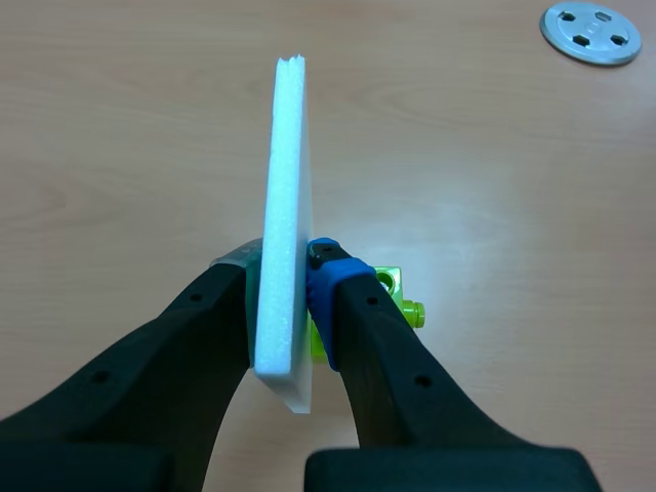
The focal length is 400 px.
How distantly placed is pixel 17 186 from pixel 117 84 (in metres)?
0.091

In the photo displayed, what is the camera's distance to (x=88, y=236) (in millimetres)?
212

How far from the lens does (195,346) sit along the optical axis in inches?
3.20

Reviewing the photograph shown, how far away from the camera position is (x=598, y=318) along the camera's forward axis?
0.214 metres

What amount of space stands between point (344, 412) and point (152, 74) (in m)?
0.248

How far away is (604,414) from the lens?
0.191m

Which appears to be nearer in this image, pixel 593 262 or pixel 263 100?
pixel 593 262

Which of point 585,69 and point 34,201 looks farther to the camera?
point 585,69

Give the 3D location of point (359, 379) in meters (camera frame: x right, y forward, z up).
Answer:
(0.005, 0.085, -0.029)

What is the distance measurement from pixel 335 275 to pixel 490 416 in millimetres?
134

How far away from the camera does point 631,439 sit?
0.186 metres

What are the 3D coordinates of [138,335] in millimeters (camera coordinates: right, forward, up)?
(-36, 74, -17)

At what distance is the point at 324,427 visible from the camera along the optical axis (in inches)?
7.03

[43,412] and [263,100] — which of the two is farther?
[263,100]

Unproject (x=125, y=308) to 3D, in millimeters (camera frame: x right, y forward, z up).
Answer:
(-103, 196, -31)

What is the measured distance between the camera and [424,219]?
23.3cm

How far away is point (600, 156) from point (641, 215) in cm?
4.8

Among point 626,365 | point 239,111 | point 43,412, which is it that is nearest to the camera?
point 43,412

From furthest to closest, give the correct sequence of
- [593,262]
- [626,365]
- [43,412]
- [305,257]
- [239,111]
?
[239,111] > [593,262] > [626,365] > [305,257] > [43,412]

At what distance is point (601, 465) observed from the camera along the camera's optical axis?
179 millimetres

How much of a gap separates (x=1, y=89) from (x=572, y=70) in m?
0.403

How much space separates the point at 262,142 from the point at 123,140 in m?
0.085

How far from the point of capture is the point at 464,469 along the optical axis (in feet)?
0.142
